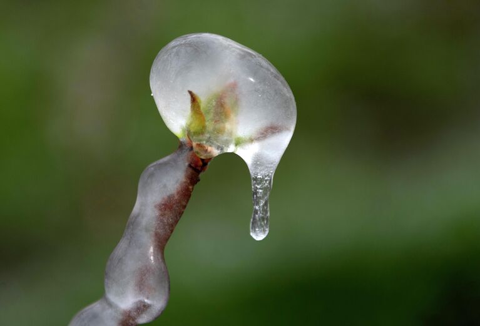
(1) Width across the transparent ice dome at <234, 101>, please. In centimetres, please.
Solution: 1.7 cm
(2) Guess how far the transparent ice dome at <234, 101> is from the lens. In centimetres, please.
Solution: 15.3 cm
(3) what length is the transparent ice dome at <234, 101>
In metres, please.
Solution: 0.031 m
